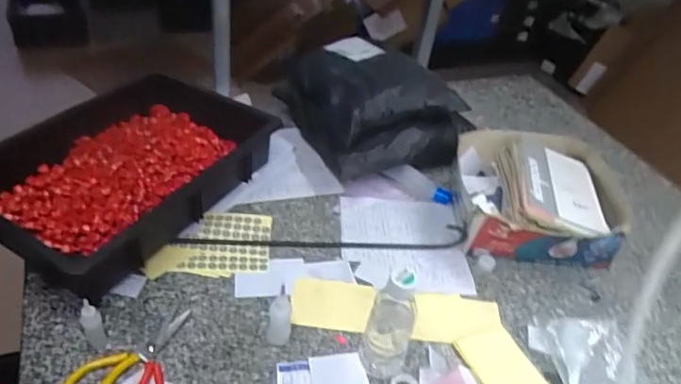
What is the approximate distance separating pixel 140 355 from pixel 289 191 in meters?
0.396

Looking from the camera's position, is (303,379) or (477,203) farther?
(477,203)

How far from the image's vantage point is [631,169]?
3.796 ft

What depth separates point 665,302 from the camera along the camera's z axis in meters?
0.845

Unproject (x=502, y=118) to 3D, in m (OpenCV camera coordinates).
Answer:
(0.385, -0.175, 1.287)

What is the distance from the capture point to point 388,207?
95.4cm

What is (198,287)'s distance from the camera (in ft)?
2.508

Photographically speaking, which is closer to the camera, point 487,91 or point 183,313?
point 183,313

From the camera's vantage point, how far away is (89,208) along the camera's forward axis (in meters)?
0.810

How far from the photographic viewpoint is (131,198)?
821mm

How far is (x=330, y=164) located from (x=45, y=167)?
48.7cm

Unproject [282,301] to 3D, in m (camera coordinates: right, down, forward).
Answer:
(-0.074, 0.140, 0.681)

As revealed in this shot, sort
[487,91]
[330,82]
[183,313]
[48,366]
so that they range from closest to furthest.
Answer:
[48,366] → [183,313] → [330,82] → [487,91]

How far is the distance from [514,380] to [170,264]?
510 mm

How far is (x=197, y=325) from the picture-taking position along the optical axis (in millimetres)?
718

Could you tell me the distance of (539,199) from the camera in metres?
0.846

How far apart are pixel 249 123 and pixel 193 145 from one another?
0.107 meters

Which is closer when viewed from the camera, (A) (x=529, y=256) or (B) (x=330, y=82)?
(A) (x=529, y=256)

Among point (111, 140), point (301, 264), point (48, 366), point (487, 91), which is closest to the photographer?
point (48, 366)

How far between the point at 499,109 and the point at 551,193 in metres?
0.436

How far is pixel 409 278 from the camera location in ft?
1.967

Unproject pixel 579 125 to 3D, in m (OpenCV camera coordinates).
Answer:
(0.562, -0.157, 1.277)

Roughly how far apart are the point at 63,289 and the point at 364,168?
52.2 centimetres
